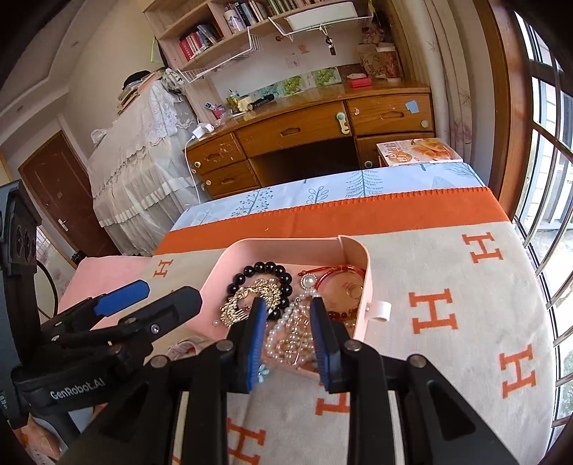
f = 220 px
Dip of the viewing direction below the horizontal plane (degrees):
38
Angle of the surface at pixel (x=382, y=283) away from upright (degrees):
90
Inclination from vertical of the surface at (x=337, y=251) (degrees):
2
